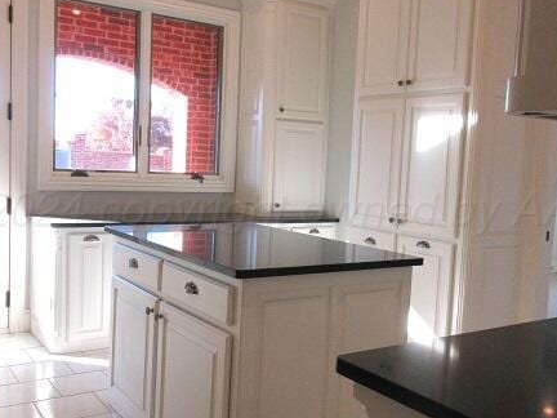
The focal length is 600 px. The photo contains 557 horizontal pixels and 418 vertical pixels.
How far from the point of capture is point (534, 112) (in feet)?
2.68

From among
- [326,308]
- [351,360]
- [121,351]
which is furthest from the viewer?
[121,351]

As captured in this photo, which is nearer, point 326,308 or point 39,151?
point 326,308

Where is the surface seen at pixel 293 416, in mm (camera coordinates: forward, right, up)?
(2046, 50, -704)

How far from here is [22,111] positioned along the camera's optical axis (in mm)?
3936

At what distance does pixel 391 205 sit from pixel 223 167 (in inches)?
63.4

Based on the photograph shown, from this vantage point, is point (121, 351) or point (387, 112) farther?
point (387, 112)

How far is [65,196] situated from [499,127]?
111 inches

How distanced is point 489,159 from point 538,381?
97.4 inches

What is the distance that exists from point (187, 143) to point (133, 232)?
214 centimetres

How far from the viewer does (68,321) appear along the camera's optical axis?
3661mm

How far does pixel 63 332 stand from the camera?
3.65m

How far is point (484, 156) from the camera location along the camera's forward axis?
3.28m

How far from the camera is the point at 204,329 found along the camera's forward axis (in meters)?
2.07

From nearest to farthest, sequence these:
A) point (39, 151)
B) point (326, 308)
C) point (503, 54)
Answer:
point (326, 308) < point (503, 54) < point (39, 151)

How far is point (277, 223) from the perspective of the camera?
4238 millimetres

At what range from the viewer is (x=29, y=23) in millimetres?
3924

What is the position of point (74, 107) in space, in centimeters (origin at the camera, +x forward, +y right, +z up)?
(417, -141, 70)

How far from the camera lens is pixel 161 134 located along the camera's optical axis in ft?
14.9

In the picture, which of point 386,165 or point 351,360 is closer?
point 351,360

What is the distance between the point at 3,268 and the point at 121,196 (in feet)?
3.03

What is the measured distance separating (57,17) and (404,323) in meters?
3.18

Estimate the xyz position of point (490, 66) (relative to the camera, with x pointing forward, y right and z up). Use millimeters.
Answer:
(3224, 1132, 760)
